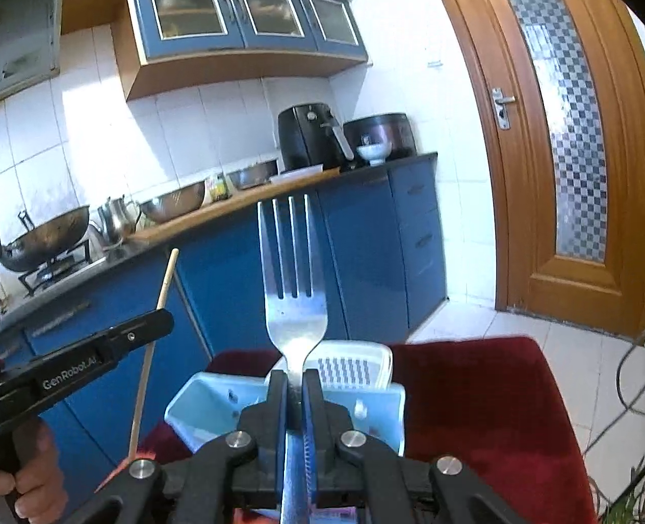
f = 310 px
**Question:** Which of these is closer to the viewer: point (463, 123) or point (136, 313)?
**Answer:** point (136, 313)

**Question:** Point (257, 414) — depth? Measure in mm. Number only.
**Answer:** 89

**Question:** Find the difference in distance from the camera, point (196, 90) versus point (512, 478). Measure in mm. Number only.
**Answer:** 900

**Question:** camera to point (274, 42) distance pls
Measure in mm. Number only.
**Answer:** 989

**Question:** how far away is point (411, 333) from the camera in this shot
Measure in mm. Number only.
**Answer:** 1414

